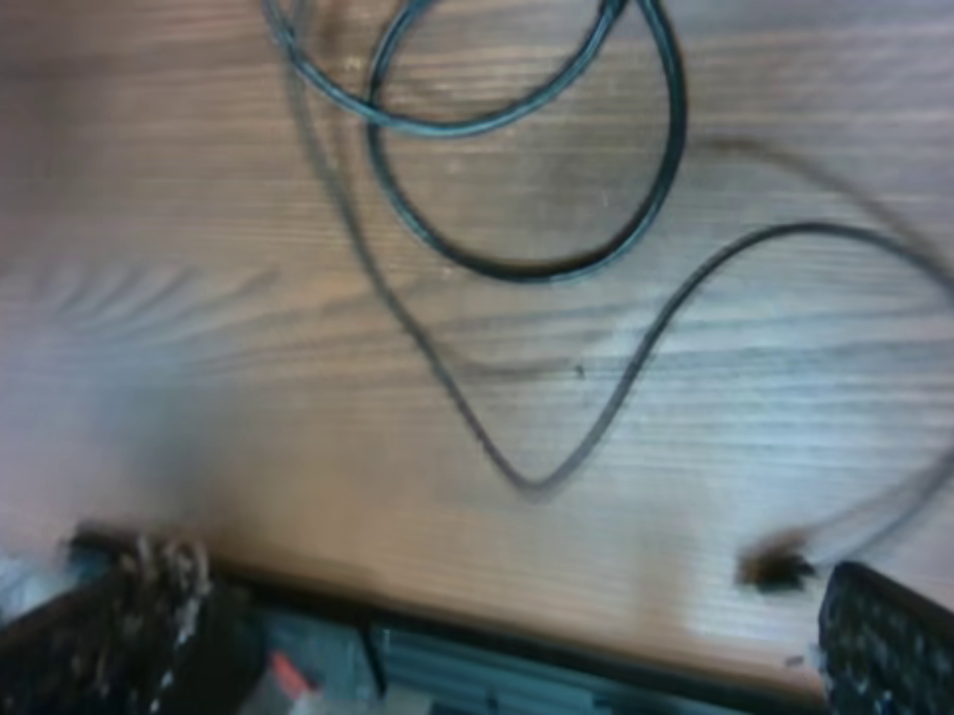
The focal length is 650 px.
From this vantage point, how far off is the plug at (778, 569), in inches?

10.8 in

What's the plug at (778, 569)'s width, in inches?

1.1 in

